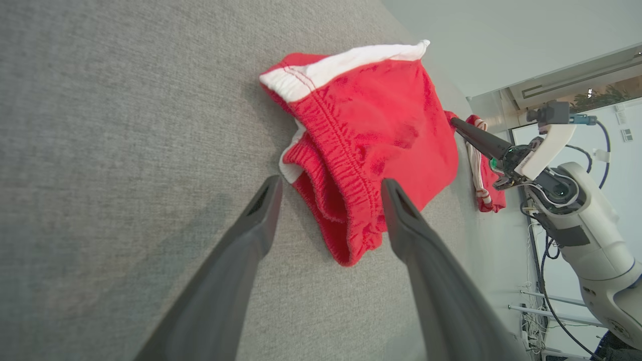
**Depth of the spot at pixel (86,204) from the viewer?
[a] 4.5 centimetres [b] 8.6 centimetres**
b

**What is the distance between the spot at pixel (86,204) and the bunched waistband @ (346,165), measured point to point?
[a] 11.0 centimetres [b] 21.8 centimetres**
a

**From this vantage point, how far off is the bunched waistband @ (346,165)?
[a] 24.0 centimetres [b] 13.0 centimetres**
b

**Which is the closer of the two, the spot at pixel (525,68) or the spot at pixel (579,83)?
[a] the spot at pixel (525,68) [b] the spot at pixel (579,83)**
a

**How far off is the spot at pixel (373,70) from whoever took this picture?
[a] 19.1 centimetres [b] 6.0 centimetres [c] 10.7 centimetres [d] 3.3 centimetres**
a

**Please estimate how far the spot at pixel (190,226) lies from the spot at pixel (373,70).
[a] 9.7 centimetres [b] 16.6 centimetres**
b

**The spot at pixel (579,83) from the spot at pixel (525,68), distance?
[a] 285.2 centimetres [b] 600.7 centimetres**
a

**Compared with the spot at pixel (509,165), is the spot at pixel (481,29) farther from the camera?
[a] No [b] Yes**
b

